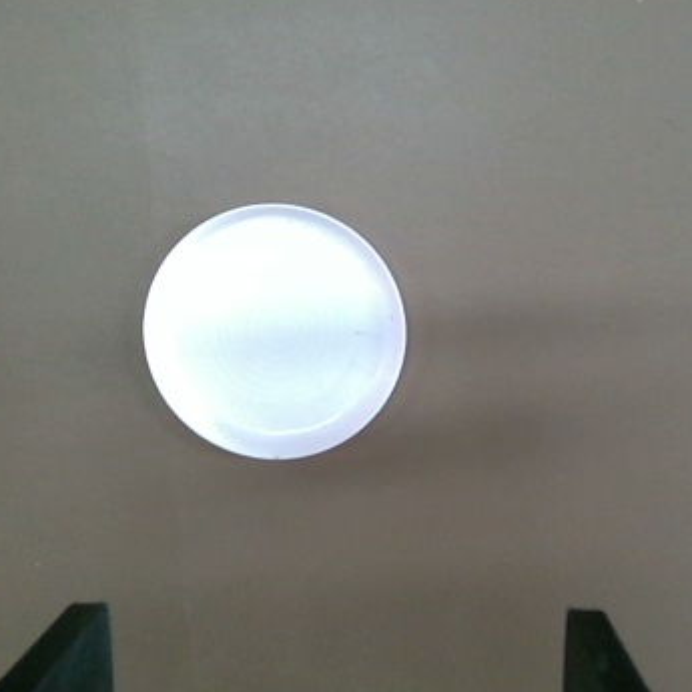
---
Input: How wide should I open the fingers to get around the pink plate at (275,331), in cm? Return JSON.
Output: {"answer_cm": 18.7}
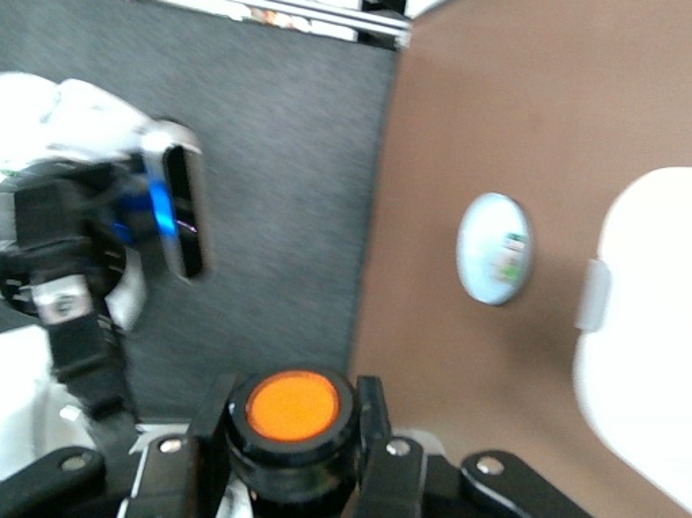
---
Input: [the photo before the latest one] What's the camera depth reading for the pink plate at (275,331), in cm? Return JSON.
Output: {"answer_cm": 56.7}
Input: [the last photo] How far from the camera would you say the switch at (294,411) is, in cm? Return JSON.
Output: {"answer_cm": 13.2}
